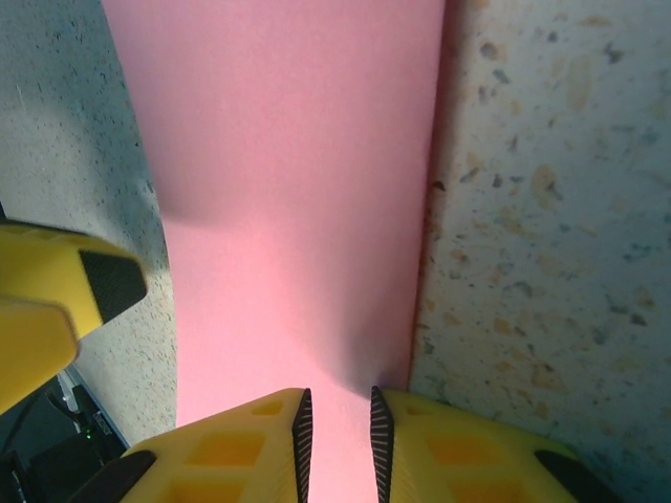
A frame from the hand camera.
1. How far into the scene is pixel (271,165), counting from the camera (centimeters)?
9.6 cm
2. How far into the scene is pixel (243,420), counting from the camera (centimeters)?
7.2 cm
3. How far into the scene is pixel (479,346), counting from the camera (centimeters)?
7.0 cm
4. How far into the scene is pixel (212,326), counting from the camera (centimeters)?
14.8 cm
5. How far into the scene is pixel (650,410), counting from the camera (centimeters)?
5.4 cm
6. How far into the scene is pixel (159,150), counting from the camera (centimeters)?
13.7 cm
